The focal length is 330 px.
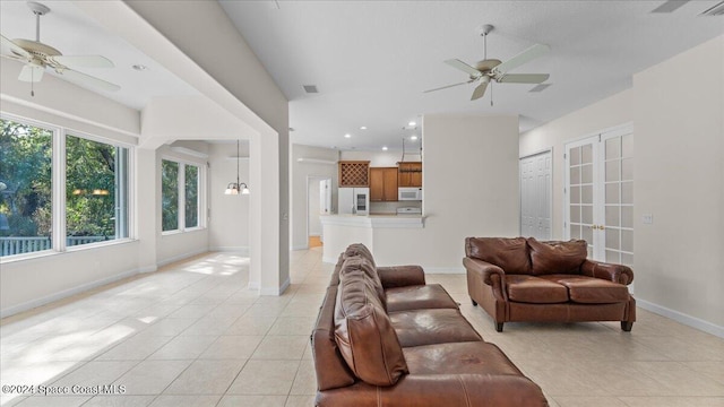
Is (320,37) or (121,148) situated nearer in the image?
(320,37)

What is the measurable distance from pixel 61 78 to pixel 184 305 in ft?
11.2

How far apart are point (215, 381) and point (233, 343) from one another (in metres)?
0.67

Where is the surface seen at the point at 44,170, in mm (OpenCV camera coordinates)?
(-4355, -458, 4461)

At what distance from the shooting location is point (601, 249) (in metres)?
5.05

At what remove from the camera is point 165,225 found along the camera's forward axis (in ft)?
23.2

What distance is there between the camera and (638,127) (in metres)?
4.11

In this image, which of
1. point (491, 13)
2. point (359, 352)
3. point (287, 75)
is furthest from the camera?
point (287, 75)

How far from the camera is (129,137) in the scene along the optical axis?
226 inches

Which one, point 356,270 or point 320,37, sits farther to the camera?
point 320,37

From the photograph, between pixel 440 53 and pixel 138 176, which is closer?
pixel 440 53

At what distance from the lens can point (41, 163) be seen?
4418mm

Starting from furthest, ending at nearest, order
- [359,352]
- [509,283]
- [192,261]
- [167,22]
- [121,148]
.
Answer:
1. [192,261]
2. [121,148]
3. [509,283]
4. [167,22]
5. [359,352]

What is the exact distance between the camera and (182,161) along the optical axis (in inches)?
293

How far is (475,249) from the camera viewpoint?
3988mm

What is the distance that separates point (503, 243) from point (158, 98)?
5.67 meters

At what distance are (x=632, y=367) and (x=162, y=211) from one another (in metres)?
7.75

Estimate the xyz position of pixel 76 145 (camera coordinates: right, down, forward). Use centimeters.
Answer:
(-438, -89, 499)

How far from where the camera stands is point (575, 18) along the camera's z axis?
292 cm

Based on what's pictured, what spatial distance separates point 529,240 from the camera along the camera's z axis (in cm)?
403

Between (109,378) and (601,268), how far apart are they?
4.68 m

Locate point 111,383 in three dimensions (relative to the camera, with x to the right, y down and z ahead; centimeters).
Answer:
(-187, 134, 242)

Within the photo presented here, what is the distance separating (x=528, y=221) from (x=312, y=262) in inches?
190
